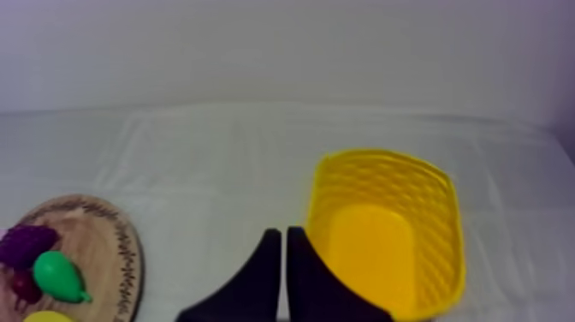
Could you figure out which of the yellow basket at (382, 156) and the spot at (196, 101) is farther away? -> Of the pair the yellow basket at (382, 156) and the spot at (196, 101), the one farther out is the spot at (196, 101).
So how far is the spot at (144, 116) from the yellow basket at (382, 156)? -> Straight-line distance, the spot at (144, 116) to the yellow basket at (382, 156): 0.454m.
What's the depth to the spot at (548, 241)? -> The depth of the spot at (548, 241) is 0.431m.
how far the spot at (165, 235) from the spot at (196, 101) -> The distance separating the spot at (165, 235) and the spot at (196, 101) is roughly 0.298m.
